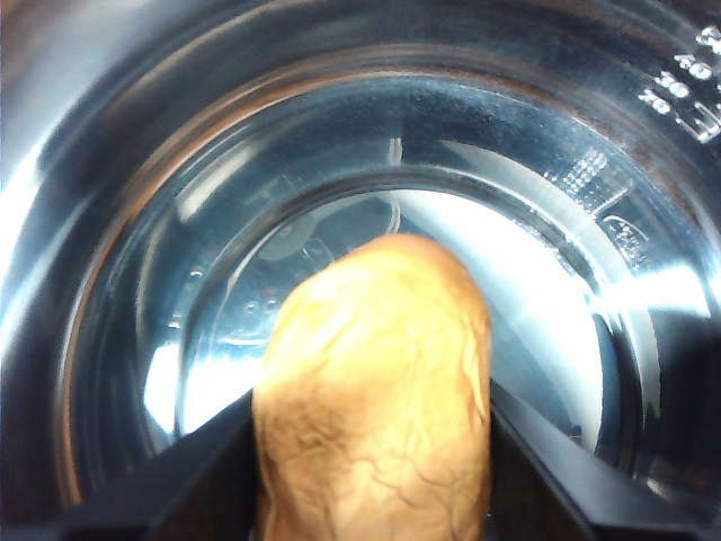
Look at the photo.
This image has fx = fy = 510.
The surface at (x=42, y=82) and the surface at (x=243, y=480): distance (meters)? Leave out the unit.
0.091
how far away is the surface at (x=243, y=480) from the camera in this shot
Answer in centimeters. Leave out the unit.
9.8
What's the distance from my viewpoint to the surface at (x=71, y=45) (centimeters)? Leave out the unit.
10.4
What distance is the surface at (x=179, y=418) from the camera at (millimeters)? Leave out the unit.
161
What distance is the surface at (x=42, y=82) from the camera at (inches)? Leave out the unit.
4.2
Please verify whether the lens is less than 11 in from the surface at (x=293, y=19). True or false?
True.
